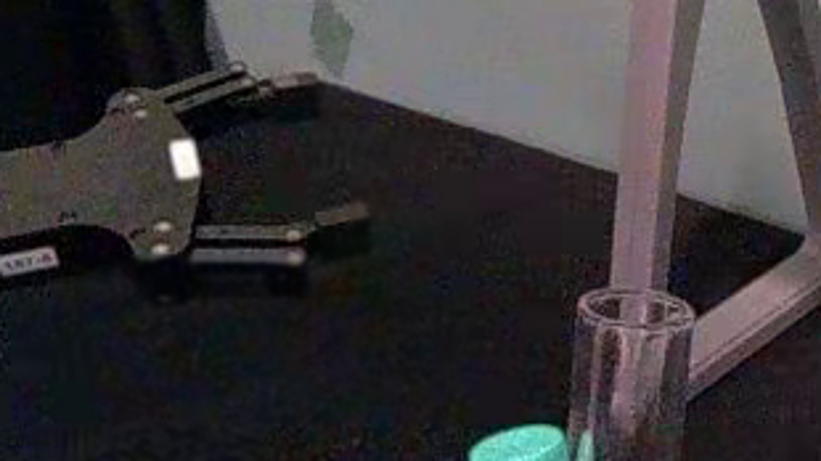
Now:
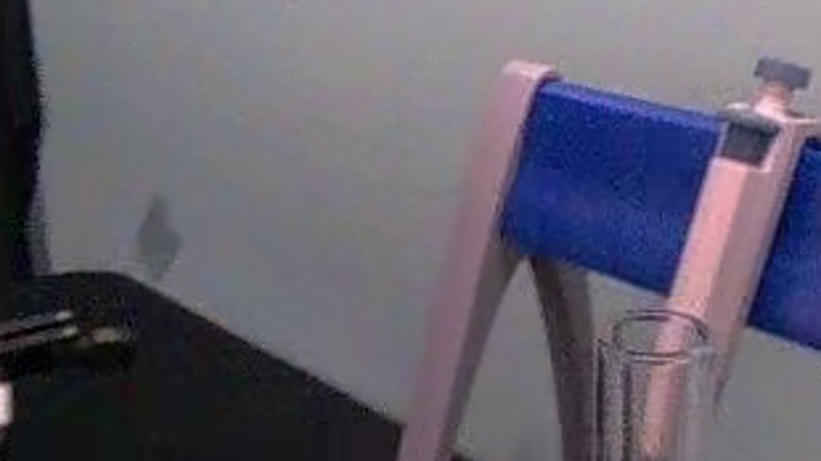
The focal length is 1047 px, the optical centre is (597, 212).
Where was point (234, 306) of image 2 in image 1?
[418, 82]
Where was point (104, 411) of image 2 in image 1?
[311, 197]
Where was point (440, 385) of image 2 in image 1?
[655, 76]
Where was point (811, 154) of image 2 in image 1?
out of view
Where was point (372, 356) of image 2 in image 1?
[567, 105]
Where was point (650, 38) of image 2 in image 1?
out of view
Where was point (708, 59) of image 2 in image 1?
out of view
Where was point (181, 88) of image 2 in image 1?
out of view
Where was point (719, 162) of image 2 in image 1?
out of view
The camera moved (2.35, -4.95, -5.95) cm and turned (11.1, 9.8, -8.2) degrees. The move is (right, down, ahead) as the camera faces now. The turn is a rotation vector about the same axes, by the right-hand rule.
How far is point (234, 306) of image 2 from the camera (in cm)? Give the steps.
Match in image 1: (418, 82)
Lens distortion: small
With the camera's turn undone = (418, 82) rotated by (-11.1, -9.8, 8.2) degrees = (235, 246)
Parallax in y = 246 - 306 = -60 px
Pixels from centre = 246 - 212 = 34 px
Depth = (focal length * move down - pixels from centre * move ahead) / parallax = (1047 * (-4.95) - 34 * (-5.95)) / (-60) = (-5182.65 - (-202.3)) / (-60) = -4980.35 / (-60) = 83.0 cm
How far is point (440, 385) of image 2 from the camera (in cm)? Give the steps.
Match in image 1: (655, 76)
Lens distortion: small
With the camera's turn undone = (655, 76) rotated by (-11.1, -9.8, 8.2) degrees = (480, 276)
Parallax in y = 276 - 385 = -109 px
Pixels from centre = 276 - 212 = 64 px
Depth = (focal length * move down - pixels from centre * move ahead) / parallax = (1047 * (-4.95) - 64 * (-5.95)) / (-109) = (-5182.65 - (-380.8)) / (-109) = -4801.85 / (-109) = 44.1 cm
